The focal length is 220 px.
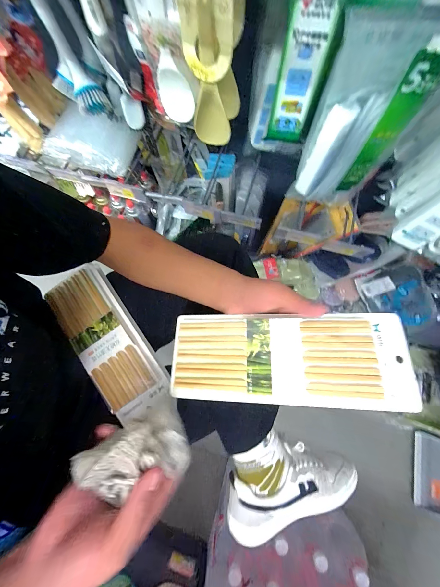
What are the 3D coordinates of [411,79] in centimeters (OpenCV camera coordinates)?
(25.2, -28.1, 28.9)

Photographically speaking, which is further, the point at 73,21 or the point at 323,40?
the point at 73,21

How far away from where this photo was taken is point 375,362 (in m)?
0.246

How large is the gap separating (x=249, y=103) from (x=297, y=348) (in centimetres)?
51.4

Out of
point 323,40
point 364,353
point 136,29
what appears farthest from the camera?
point 136,29

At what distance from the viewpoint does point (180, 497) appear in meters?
0.849

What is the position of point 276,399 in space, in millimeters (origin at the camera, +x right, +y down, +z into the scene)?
(67, 124, 257)

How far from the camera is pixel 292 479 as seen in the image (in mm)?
383

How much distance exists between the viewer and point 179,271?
33.1 cm

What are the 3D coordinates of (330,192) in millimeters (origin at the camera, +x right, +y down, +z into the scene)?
(237, -218, 474)

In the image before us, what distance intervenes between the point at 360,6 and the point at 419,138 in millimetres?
295

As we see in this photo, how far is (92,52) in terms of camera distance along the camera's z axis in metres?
0.462

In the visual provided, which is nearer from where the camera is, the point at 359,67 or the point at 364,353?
the point at 364,353

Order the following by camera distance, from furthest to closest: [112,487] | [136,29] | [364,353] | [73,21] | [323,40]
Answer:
1. [73,21]
2. [136,29]
3. [323,40]
4. [364,353]
5. [112,487]

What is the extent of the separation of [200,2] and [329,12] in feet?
0.508

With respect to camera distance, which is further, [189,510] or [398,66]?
[189,510]

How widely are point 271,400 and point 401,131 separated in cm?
45.3

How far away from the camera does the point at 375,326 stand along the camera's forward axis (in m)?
0.275

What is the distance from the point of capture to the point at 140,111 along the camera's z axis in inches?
19.33

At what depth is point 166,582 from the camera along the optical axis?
64.8 cm

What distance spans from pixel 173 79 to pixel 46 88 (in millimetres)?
456

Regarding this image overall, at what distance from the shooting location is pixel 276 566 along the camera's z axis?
590 mm

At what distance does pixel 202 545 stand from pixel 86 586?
2.746 feet
